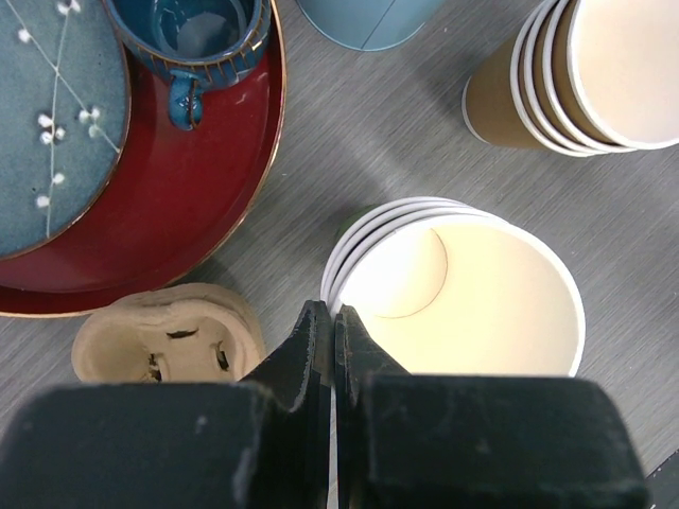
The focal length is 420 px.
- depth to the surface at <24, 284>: 11.0 inches
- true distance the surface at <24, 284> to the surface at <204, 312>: 5.8 inches
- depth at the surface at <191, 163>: 11.1 inches
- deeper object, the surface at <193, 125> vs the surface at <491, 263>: the surface at <193, 125>
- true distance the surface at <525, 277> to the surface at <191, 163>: 8.8 inches
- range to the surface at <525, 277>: 6.2 inches
